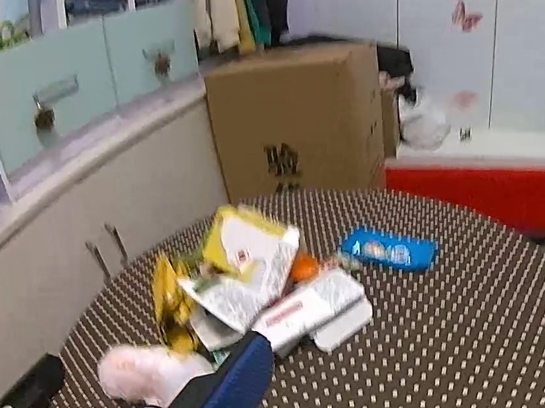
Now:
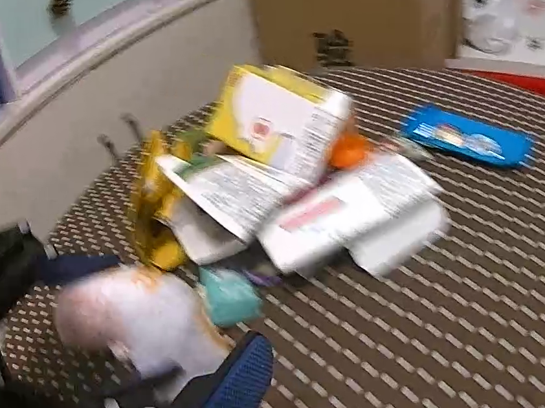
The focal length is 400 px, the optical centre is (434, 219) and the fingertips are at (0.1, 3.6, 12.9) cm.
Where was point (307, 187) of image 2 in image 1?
[278, 296]
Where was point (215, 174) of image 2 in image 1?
[219, 290]
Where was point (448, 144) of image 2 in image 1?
[376, 256]
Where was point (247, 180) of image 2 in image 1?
[239, 293]
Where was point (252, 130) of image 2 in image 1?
[236, 257]
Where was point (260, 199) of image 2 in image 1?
[249, 306]
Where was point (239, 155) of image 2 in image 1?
[228, 275]
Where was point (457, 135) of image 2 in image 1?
[382, 249]
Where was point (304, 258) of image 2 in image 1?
[282, 343]
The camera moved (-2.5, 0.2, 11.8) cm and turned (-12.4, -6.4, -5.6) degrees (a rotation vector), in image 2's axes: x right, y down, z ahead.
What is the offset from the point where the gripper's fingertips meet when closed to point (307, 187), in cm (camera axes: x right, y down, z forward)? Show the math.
Match in image 1: (278, 296)
Lens distortion: too large to triangulate
Estimated depth ≈ 23.7 cm
Right of the camera ≈ -7.8 cm
Down from the camera ≈ -2.0 cm
From the fingertips = (right, down, depth) − fingertips = (-7.8, -2.0, 23.7) − (0.1, 3.6, 12.9) = (-7.9, -5.6, 10.8) cm
Between the fingers? no
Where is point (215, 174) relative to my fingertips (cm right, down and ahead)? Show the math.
Match in image 1: (219, 290)
Lens distortion: too large to triangulate
Estimated depth ≈ 19.2 cm
Right of the camera ≈ -11.8 cm
Down from the camera ≈ -2.4 cm
From the fingertips = (right, down, depth) − fingertips = (-11.8, -2.4, 19.2) − (0.1, 3.6, 12.9) = (-11.9, -6.0, 6.3) cm
Between the fingers? no
